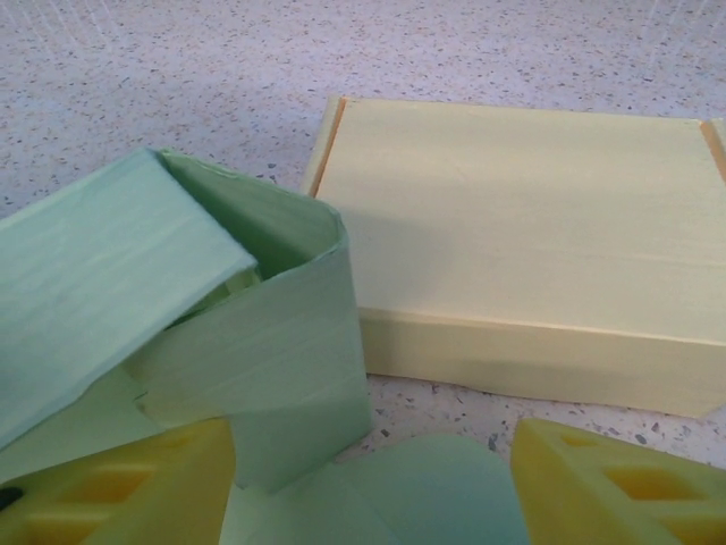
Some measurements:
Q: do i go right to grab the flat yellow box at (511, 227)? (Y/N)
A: Y
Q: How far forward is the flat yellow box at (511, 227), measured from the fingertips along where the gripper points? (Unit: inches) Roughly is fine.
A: 3 inches along the approach axis.
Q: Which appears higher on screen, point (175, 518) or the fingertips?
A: The fingertips are higher in the image.
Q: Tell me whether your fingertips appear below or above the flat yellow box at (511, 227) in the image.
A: In the image, the fingertips are below the flat yellow box at (511, 227).
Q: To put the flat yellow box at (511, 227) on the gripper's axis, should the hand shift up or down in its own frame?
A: Move the gripper up.
